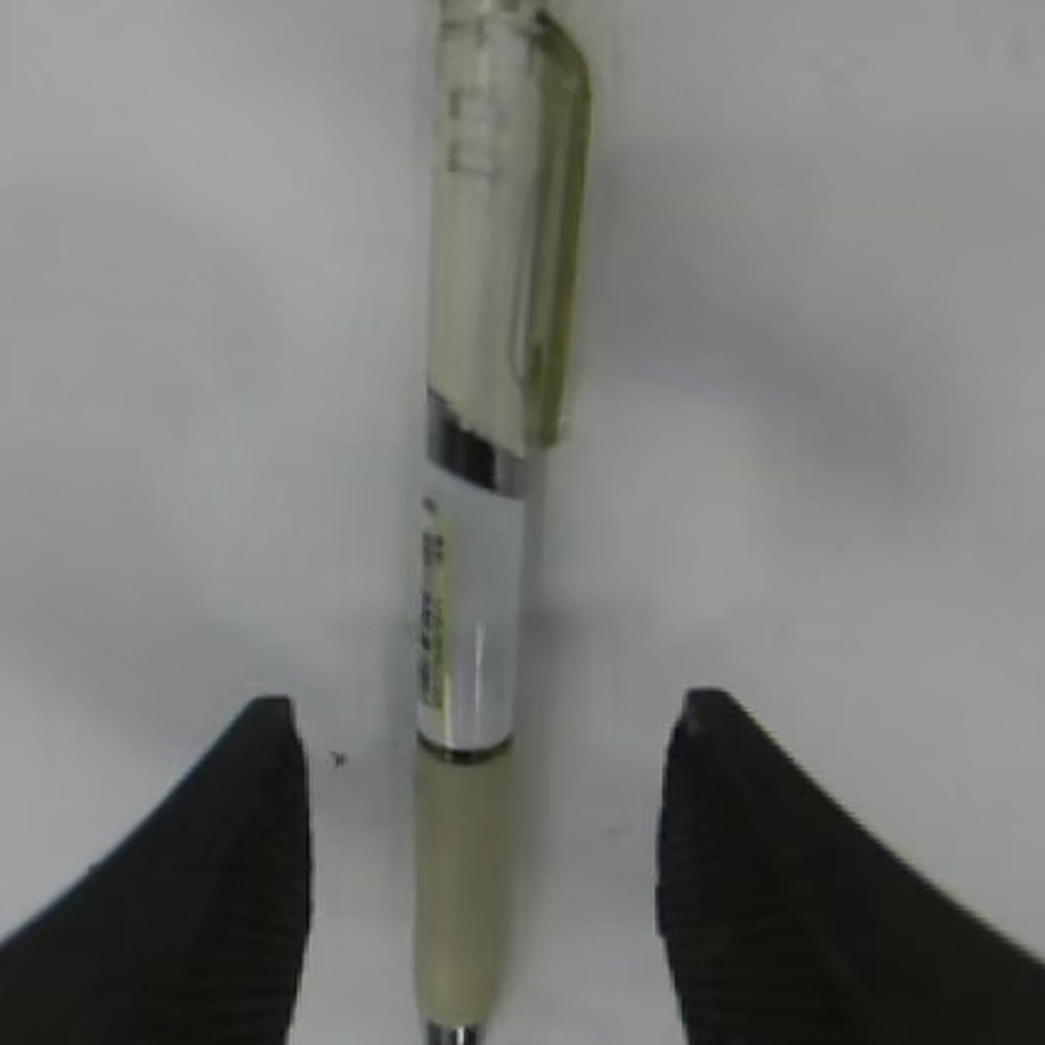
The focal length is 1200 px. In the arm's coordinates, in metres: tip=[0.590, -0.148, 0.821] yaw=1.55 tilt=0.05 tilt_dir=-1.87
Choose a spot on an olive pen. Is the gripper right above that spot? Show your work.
Olive pen: at (484, 572)
Spot straight below the gripper: (481, 645)
Error right in the image ≈ 0.000 m
Error up in the image ≈ 0.009 m
Image right, in the arm's axes = (cos(yaw), sin(yaw)) = (cos(1.55), sin(1.55)) = (0.021, 1.000)
Image up, in the arm's axes = (-sin(yaw), cos(yaw)) = (-1.000, 0.021)
Move = error right × image right + error up × image up = 0.000 × (0.021, 1.000) + 0.009 × (-1.000, 0.021) = (-0.009, 0.000) m
Goal = tip + move = (0.590, -0.148) + (-0.009, 0.000) = (0.581, -0.148) m
Distance to move = √((-0.009)² + 0.000²) = 0.009 m
Lined up (within 0.02 m)? 0.009 < 0.02, so yes
